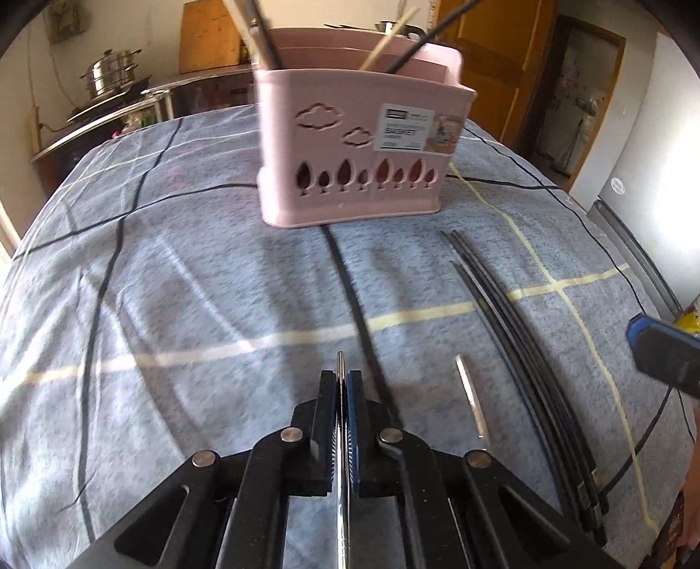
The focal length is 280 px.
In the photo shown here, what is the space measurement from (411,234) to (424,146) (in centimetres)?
6.5

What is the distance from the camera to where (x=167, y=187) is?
21.5cm

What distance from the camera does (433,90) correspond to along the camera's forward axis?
0.14 m

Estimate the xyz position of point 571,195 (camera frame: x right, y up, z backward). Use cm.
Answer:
(216.5, 91.9, -204.3)

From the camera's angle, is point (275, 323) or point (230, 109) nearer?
point (275, 323)

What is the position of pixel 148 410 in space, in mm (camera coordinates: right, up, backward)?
(-96, -58, -99)

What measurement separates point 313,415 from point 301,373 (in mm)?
39

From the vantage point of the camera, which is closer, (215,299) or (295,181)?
(215,299)

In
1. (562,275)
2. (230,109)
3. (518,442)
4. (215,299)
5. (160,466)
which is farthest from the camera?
(230,109)

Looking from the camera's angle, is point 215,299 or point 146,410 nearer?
point 146,410

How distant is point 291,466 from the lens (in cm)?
6.6

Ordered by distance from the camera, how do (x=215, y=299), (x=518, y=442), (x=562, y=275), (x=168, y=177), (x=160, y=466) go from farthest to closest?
(x=168, y=177) > (x=562, y=275) > (x=215, y=299) > (x=518, y=442) > (x=160, y=466)

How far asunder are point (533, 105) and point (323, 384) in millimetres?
3341

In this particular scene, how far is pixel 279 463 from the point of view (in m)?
0.06

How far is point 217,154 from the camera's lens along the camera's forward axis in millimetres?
259

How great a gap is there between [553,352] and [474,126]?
19.55 inches

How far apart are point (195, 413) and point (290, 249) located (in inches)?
4.37

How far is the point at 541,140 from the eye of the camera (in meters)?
2.43

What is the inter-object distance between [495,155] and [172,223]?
0.43 metres

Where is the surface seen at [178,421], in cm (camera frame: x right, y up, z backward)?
(-7.8, -6.0, -10.0)

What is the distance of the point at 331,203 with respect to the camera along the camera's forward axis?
0.19m

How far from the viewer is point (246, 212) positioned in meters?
0.20

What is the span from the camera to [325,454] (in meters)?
0.07
